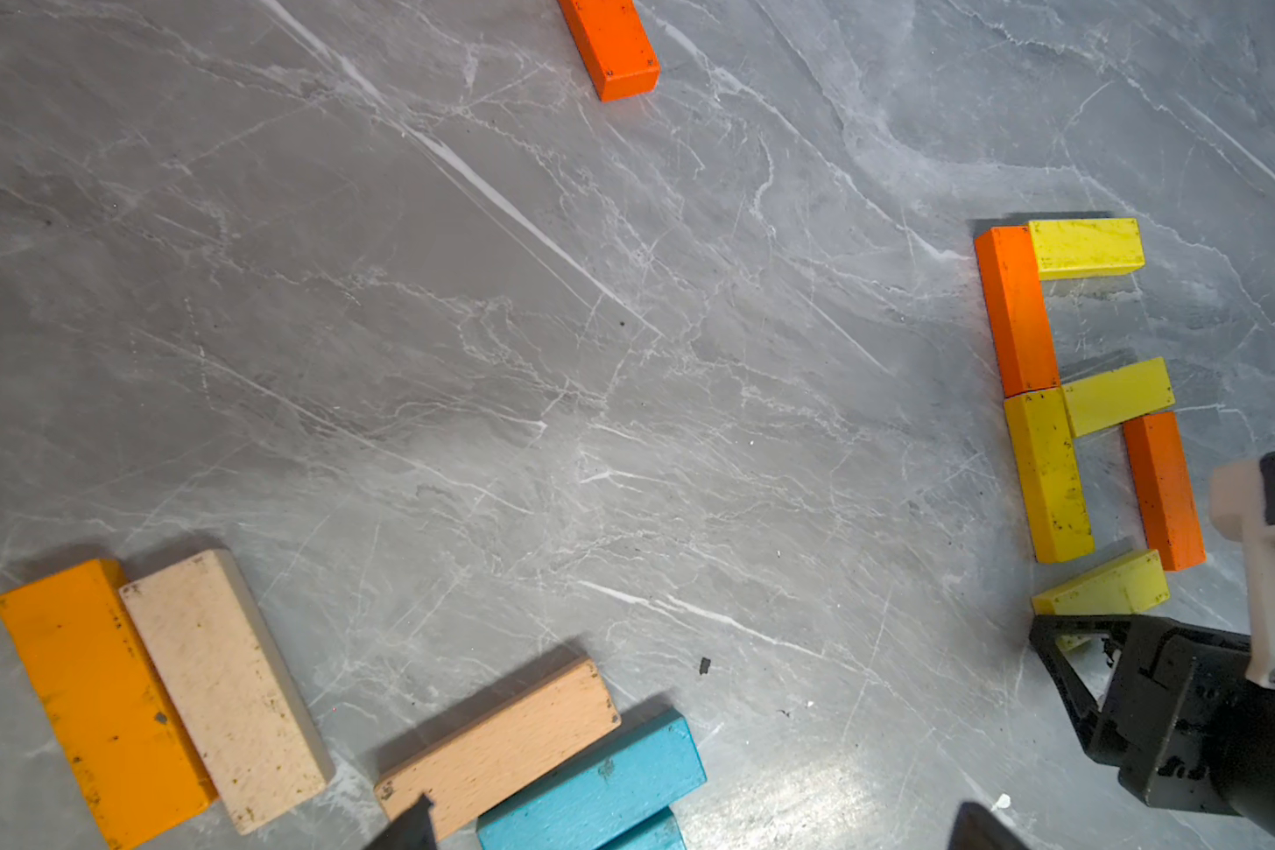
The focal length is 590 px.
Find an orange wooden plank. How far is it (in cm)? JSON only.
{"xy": [141, 774], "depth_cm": 19.3}
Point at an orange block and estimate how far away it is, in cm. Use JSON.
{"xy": [1151, 435], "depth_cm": 35.8}
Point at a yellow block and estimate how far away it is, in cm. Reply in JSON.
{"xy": [1040, 432], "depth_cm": 32.9}
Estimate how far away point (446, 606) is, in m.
0.239
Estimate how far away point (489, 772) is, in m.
0.226
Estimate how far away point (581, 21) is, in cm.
26.6
